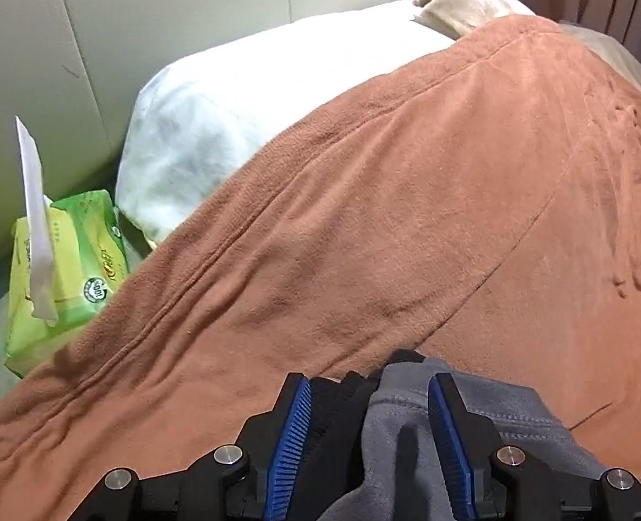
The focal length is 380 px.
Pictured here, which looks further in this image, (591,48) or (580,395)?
(591,48)

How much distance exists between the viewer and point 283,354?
20.6 cm

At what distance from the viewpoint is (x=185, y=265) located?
21.2 cm

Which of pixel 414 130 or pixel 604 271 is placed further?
pixel 604 271

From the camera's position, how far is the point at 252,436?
3.24 inches

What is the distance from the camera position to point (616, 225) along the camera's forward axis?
29.1 cm

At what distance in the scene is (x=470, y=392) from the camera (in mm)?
149

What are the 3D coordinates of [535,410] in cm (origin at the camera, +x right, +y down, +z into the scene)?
(9.4, 6.6, 13.8)

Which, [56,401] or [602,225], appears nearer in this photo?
[56,401]

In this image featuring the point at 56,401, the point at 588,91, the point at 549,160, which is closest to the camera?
the point at 56,401

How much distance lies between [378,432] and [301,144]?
0.560 feet

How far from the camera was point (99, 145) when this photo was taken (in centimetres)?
25.9

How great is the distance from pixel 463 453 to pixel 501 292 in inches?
5.71

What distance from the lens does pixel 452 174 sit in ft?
0.706

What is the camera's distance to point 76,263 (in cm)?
19.8

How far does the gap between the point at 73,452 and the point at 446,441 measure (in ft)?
0.697

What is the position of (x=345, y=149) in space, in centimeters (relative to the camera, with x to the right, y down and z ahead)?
(1.4, -6.7, 22.2)

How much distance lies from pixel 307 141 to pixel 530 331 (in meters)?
0.179

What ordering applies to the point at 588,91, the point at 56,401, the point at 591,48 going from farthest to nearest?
the point at 591,48
the point at 588,91
the point at 56,401

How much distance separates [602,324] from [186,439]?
332mm

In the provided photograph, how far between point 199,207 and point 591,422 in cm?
30.7

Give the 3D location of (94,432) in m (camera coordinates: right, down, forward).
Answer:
(-0.139, 0.098, 0.179)

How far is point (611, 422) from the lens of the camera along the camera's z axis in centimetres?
20.0
